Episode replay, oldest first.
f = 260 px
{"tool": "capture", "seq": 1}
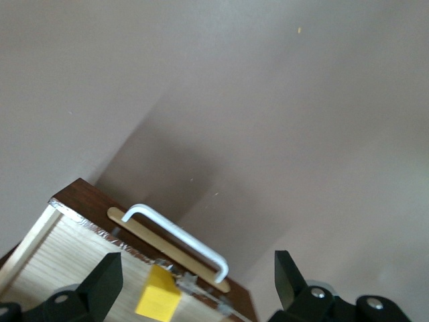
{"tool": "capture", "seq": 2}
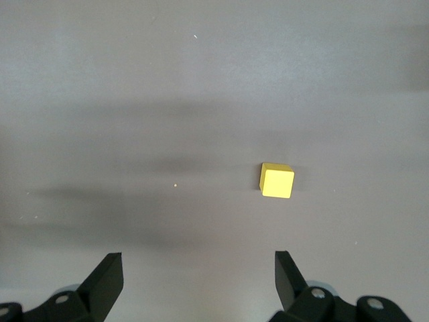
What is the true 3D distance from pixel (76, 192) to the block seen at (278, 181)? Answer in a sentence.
Between pixel (76, 192) and the block seen at (278, 181), the distance is 40.4 cm.
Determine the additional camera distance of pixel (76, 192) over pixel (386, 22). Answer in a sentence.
The front-to-back separation from pixel (386, 22) back to pixel (76, 192) is 11.6 cm.
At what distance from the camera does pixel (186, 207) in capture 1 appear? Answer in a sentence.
The depth of pixel (186, 207) in capture 1 is 49.5 cm.
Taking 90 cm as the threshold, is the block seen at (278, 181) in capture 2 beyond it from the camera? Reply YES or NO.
NO
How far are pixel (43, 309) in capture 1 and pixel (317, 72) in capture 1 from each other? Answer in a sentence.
Pixel (317, 72) in capture 1 lies at a distance from pixel (43, 309) in capture 1 of about 46.5 cm.
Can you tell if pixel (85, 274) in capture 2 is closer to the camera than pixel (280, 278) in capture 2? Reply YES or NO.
NO
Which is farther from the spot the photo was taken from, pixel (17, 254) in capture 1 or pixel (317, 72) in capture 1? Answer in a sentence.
When pixel (17, 254) in capture 1 and pixel (317, 72) in capture 1 are compared by camera distance, the farther is pixel (317, 72) in capture 1.
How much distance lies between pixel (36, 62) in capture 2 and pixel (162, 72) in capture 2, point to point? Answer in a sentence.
The distance from pixel (36, 62) in capture 2 to pixel (162, 72) in capture 2 is 23.1 cm.
